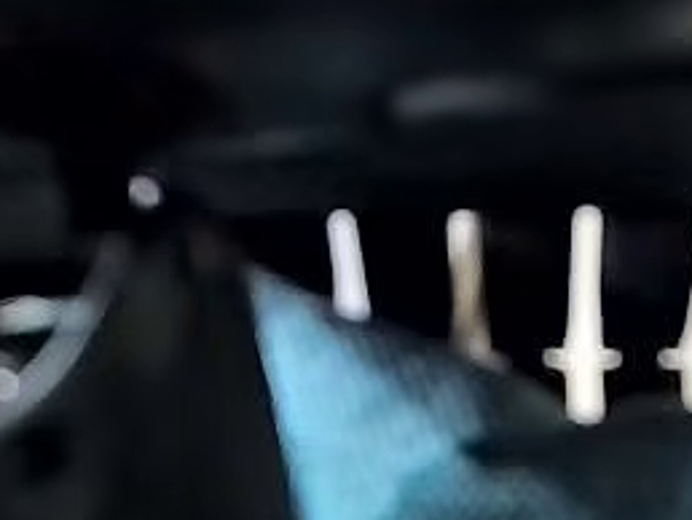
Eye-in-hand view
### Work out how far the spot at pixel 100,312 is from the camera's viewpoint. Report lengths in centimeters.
approximately 6.7 cm

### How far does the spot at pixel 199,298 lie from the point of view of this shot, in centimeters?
approximately 7.3 cm

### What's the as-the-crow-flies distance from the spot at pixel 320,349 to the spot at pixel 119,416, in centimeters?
approximately 6.6 cm

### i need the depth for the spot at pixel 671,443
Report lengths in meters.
approximately 0.121 m

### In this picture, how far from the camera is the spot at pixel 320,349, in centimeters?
approximately 13.4 cm

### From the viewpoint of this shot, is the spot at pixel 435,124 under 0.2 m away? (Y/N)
Y

